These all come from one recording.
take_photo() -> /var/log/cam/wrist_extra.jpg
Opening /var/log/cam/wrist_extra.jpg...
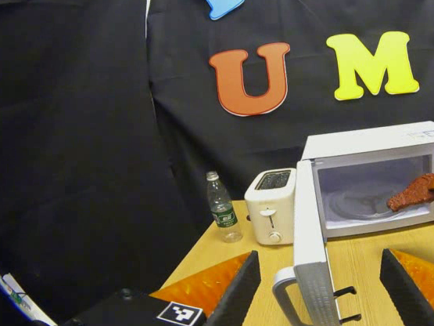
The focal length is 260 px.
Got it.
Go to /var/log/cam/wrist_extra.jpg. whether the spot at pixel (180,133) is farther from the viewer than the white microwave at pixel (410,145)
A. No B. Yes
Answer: B
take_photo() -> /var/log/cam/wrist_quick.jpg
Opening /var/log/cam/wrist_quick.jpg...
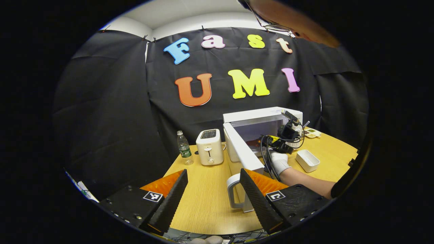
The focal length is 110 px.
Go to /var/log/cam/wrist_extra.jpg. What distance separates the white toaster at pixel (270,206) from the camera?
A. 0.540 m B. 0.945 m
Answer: A
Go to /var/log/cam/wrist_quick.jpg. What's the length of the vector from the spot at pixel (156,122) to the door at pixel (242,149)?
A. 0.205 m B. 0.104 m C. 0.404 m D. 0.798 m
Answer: D
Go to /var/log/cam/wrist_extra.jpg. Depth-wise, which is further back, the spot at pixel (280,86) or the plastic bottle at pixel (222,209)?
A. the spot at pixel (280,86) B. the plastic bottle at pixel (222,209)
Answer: A
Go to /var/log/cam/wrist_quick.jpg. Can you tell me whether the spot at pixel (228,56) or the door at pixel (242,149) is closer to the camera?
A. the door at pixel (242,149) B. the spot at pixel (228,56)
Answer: A
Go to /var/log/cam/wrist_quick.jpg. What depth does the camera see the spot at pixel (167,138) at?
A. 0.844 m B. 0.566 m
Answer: A
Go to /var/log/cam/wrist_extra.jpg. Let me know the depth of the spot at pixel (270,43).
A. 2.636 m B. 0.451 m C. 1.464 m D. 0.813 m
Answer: D
